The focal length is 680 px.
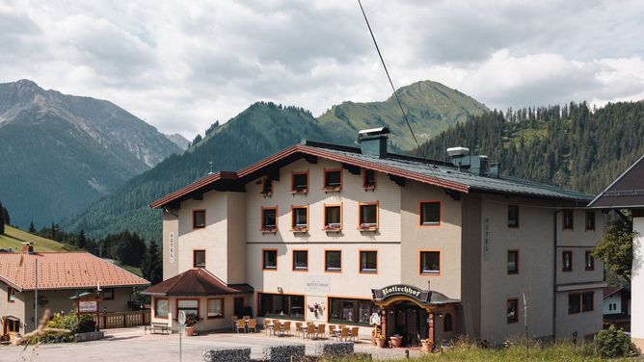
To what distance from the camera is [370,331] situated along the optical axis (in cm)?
3647

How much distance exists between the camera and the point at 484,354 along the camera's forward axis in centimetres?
2305

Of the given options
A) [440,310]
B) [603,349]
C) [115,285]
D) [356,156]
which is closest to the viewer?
[603,349]

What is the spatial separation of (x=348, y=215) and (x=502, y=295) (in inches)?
367

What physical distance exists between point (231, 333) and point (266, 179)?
375 inches

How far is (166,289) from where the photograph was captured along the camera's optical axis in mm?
40656

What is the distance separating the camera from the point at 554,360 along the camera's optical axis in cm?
2073

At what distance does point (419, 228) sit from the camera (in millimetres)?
35000

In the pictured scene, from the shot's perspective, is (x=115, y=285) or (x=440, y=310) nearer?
(x=440, y=310)

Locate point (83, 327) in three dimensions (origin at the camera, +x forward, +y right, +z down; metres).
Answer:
(38.19, -13.38, 8.24)

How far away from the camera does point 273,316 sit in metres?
41.5

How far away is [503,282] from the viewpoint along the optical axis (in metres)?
35.4

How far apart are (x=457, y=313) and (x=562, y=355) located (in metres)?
11.7

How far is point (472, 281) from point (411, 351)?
186 inches

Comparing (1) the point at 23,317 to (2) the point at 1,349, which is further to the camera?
(1) the point at 23,317

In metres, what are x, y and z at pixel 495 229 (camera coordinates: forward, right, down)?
(35.22, 8.95, 2.52)

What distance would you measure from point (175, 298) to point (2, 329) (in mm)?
11698

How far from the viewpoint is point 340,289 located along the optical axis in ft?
126

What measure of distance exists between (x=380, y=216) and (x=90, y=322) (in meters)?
17.4

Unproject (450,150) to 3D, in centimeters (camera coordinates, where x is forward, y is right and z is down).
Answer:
(4509, 852, -201)

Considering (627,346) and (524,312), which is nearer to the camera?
(627,346)

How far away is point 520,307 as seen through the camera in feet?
120

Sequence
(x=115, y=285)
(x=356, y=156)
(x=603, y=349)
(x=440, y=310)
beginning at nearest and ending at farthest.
(x=603, y=349) → (x=440, y=310) → (x=356, y=156) → (x=115, y=285)
